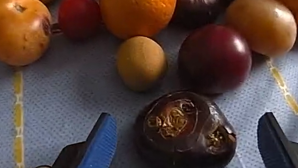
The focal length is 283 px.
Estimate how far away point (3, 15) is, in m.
0.129
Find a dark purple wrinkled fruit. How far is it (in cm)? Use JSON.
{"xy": [185, 133], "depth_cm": 12.1}
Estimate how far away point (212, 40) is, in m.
0.144
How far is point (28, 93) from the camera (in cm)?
14.1
